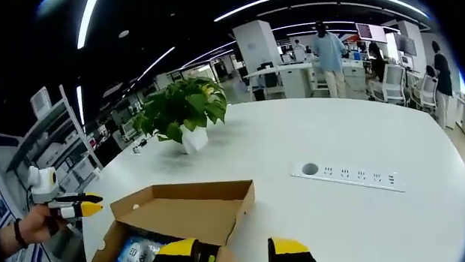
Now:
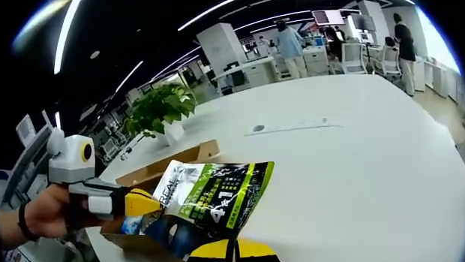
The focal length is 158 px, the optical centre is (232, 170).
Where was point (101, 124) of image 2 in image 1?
[125, 103]
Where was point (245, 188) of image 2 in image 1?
out of view
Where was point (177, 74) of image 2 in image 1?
[208, 65]
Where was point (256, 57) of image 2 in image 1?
[291, 61]
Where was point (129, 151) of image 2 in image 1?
[143, 144]
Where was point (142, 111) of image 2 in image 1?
[156, 109]
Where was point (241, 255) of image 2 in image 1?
on the gripper
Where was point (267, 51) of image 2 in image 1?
[303, 56]
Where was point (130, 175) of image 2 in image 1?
[129, 198]
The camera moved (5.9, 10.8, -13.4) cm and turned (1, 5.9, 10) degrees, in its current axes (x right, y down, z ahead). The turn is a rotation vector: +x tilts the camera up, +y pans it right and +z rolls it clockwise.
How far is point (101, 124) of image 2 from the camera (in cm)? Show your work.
Same point in image 1: (125, 103)
Lens distortion: too large to triangulate
Depth by eye ~ 430.3 cm
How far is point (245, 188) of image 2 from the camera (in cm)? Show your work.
Same point in image 1: out of view, so can't triangulate
Depth by eye ~ 14.2 cm
